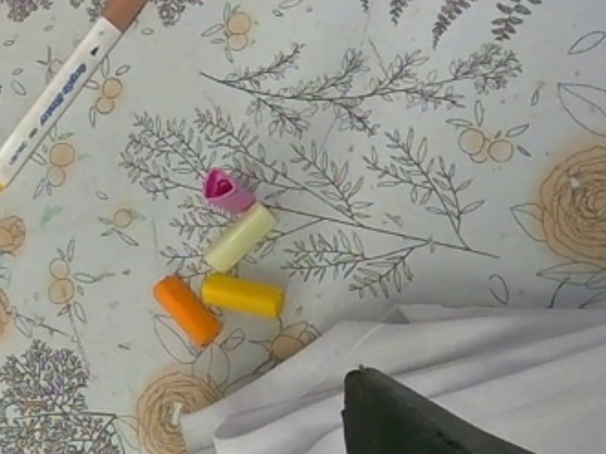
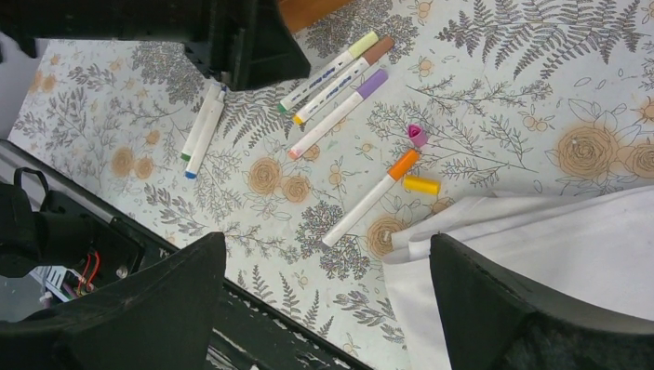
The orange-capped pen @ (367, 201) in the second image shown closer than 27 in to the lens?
Yes.
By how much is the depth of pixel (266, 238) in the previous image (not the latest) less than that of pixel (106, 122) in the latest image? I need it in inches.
8.6 in.
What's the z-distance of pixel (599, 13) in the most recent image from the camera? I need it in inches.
About 12.8 in.
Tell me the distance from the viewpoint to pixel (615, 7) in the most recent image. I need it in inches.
About 12.7 in.
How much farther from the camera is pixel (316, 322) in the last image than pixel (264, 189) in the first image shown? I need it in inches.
1.9 in.
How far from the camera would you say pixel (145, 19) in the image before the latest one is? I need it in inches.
About 13.6 in.
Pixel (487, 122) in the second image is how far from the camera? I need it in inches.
About 13.6 in.
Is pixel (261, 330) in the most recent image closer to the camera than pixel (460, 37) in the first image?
No.
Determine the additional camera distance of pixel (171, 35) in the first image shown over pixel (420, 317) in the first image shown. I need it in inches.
About 2.0 in.
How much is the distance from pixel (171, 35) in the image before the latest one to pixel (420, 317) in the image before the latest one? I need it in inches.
About 6.2 in.
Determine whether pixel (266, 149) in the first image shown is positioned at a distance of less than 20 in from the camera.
Yes.
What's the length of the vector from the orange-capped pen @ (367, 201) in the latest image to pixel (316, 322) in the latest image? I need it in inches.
About 4.8 in.
